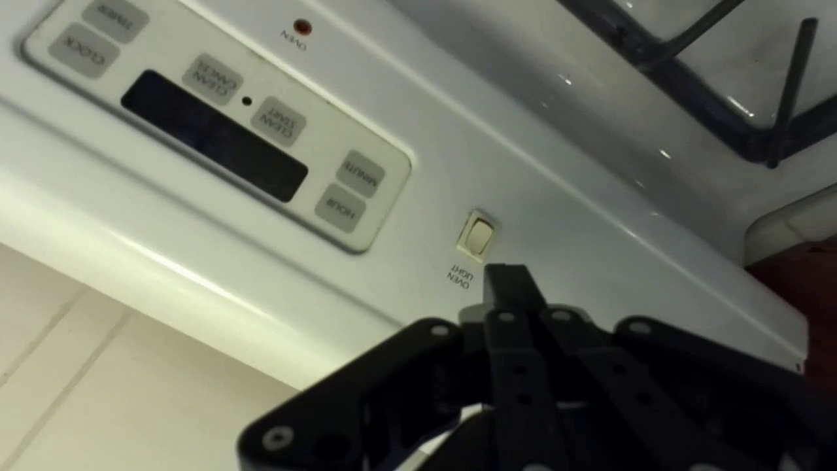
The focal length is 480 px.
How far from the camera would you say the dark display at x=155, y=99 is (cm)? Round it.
18 cm

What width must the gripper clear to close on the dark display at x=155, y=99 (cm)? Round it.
2 cm

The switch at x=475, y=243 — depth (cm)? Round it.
22 cm

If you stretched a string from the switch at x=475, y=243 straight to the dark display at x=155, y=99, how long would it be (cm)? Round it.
14 cm

